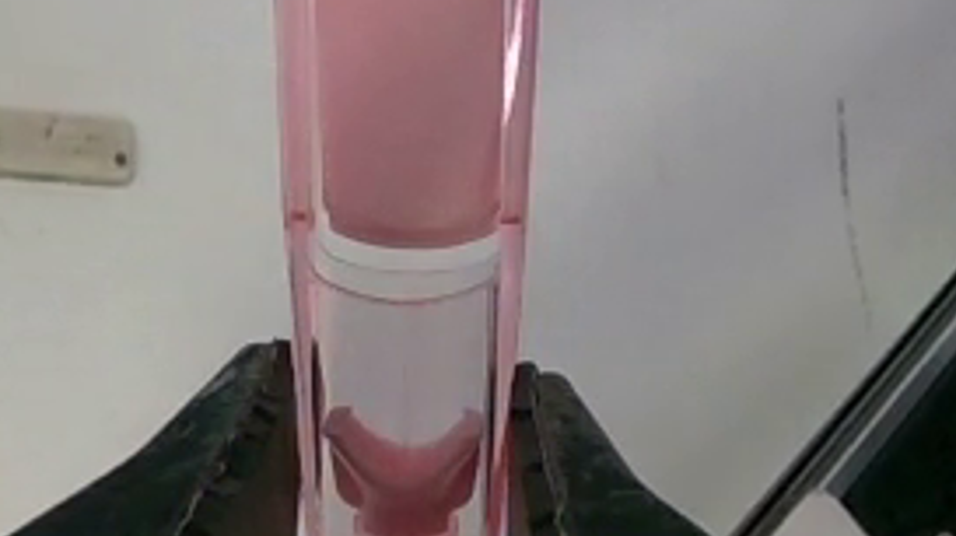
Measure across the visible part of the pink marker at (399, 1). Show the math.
Actual span ≈ 2.5 cm
Endpoints: (278, 1), (534, 1)
Span in pixels = 534 - 278 = 256 px
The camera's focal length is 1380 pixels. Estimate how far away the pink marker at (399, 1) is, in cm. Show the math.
Distance = focal length × actual span / span in pixels = 1380 × 2.5 / 256 = 13.5 cm
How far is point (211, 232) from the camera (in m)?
0.458
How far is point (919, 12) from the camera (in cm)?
59.6
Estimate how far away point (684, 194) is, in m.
0.530
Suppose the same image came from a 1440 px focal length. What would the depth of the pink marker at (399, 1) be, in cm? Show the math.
Distance = focal length × actual span / span in pixels = 1440 × 2.5 / 256 = 14.1 cm
